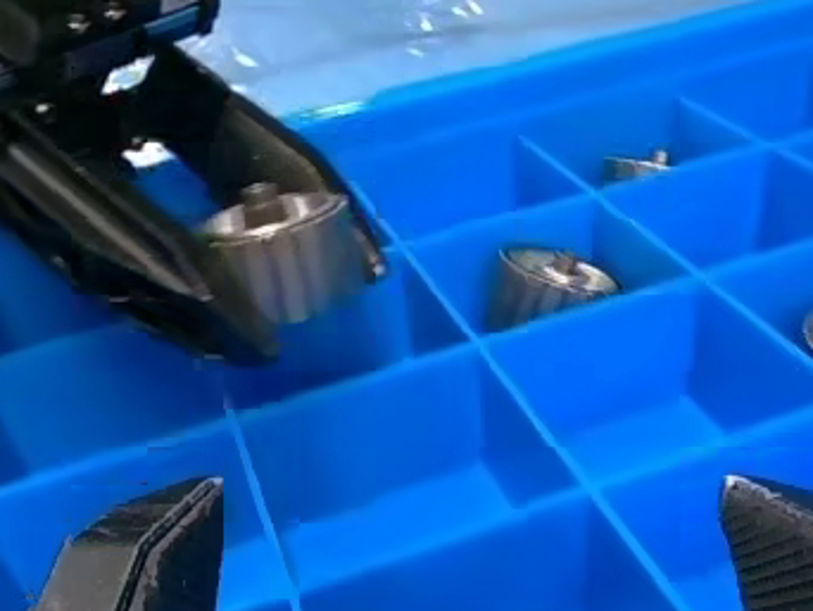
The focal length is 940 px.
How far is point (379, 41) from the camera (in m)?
0.517
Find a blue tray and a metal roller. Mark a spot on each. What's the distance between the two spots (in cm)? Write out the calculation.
Blue tray: pixel (483, 528), depth ≈ 16.4 cm
Metal roller: pixel (288, 243), depth ≈ 18.1 cm
Difference in the image plane ≈ 6.4 cm
Depth difference = 18.1 - 16.4 = 1.7 cm
Straight-line distance = sqrt(difference in the image plane^2 + depth difference^2) = sqrt(6.4^2 + 1.7^2) = 6.6 cm
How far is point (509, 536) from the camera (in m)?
0.166
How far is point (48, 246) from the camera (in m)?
0.188
